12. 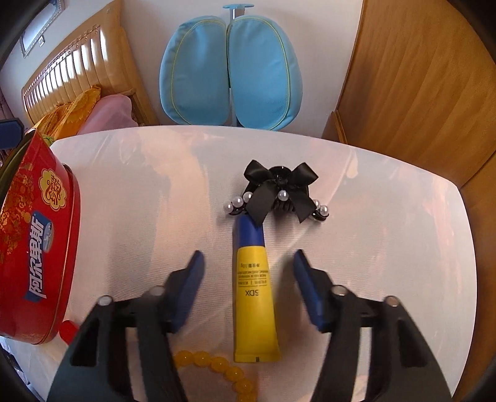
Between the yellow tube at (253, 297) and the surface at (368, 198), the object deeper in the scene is the surface at (368, 198).
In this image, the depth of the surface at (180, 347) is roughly 9.8 cm.
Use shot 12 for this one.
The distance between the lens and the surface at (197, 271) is 10.6 cm.
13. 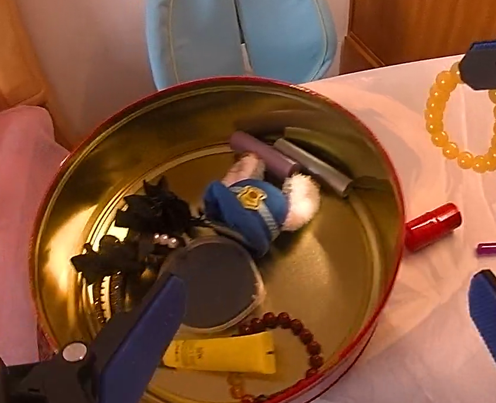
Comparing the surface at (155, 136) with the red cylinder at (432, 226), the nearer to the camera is the red cylinder at (432, 226).
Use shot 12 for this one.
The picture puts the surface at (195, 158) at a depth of 17.4 cm.
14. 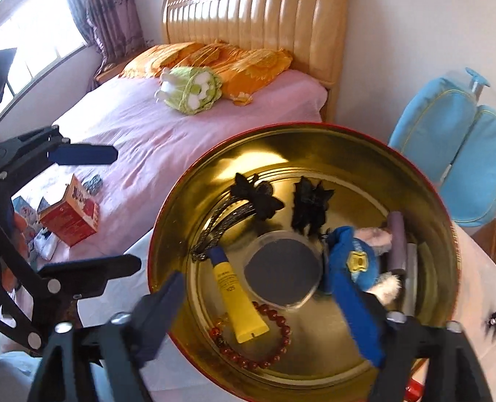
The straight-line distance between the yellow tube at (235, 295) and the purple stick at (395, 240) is 17.6 cm.
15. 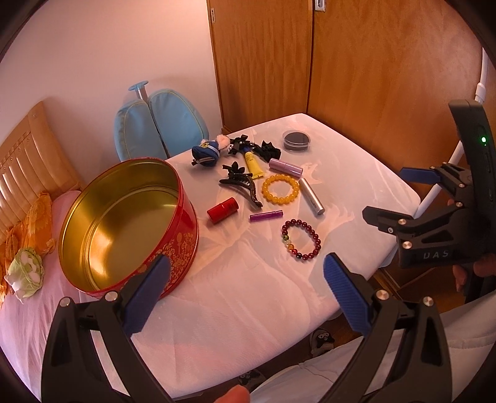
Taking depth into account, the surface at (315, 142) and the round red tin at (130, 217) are 49.7 cm apart.
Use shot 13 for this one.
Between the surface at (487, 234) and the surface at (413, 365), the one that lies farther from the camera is the surface at (487, 234).
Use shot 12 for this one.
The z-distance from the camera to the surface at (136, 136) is 19.6 cm.
